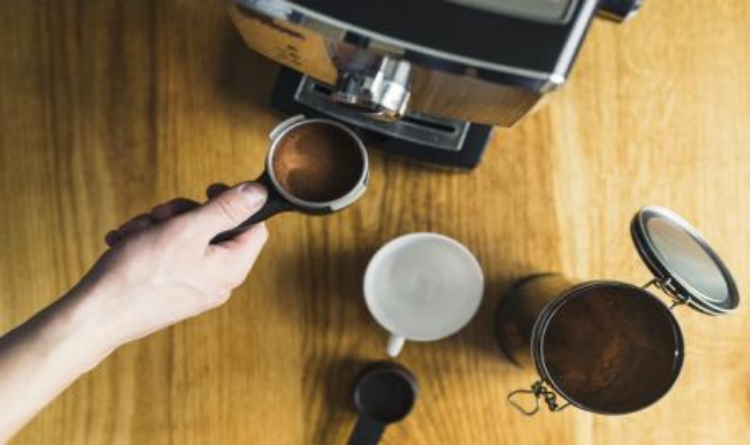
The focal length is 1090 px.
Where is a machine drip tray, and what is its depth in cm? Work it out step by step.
Pixel: (383, 133)
Endpoints: (273, 91), (481, 153)
Apparent size = sqrt((481 - 273)**2 + (153 - 91)**2) = 217 px
Real size ~ 17.4 cm
Distance = focal length * real size / apparent size = 1090 * 17.4 / 217 = 87.4 cm
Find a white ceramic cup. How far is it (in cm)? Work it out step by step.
Pixel: (423, 287)
Endpoints: (370, 311), (478, 262)
Apparent size = sqrt((478 - 370)**2 + (311 - 262)**2) = 119 px
Real size ~ 9.8 cm
Distance = focal length * real size / apparent size = 1090 * 9.8 / 119 = 89.8 cm
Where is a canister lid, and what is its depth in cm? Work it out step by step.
Pixel: (683, 262)
Endpoints: (637, 213), (731, 310)
Apparent size = sqrt((731 - 637)**2 + (310 - 213)**2) = 135 px
Real size ~ 10.0 cm
Distance = focal length * real size / apparent size = 1090 * 10.0 / 135 = 80.7 cm
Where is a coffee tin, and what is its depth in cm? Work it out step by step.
Pixel: (612, 323)
Endpoints: (508, 394), (718, 258)
Apparent size = sqrt((718 - 508)**2 + (394 - 258)**2) = 250 px
Real size ~ 18.7 cm
Distance = focal length * real size / apparent size = 1090 * 18.7 / 250 = 81.5 cm
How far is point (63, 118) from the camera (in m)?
0.905
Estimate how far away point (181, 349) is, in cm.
89.9
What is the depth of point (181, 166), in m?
0.905
